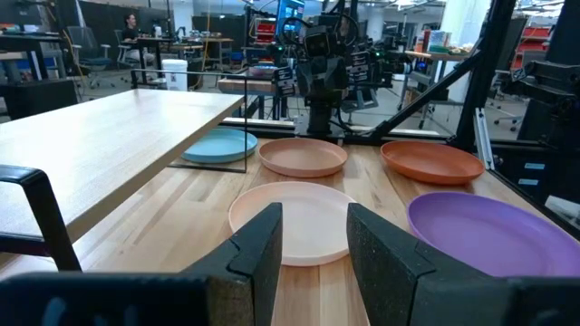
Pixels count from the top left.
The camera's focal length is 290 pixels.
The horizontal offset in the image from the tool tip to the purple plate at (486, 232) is 26 cm to the right.
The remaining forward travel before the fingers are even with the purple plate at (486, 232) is 26 cm.
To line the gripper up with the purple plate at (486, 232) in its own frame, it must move 17 cm down.
